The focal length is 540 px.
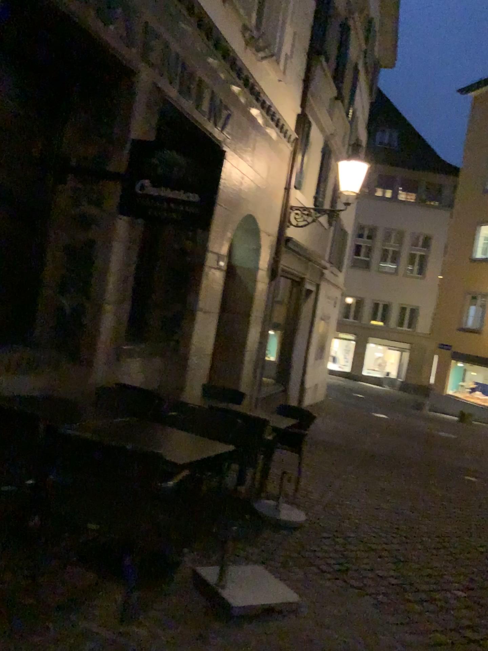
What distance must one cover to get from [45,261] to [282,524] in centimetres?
282

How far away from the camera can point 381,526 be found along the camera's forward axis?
4.48m

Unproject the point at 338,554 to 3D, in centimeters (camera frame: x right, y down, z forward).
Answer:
(65, 162, 370)

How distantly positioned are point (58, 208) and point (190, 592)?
3103mm

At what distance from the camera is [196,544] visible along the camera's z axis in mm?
3445

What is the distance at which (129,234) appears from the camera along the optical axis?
466cm

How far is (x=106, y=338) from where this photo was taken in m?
4.49

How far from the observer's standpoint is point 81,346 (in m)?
4.45

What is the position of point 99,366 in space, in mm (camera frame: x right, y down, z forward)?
(-1190, 395, 4453)

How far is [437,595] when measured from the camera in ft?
10.8

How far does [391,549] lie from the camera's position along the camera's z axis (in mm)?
3967

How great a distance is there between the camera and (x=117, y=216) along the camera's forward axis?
4461mm

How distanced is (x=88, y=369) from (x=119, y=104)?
215 centimetres

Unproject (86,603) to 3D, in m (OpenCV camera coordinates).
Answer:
(-0.72, 1.30, 2.46)

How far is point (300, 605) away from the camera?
2.86 m

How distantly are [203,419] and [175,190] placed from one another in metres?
1.77
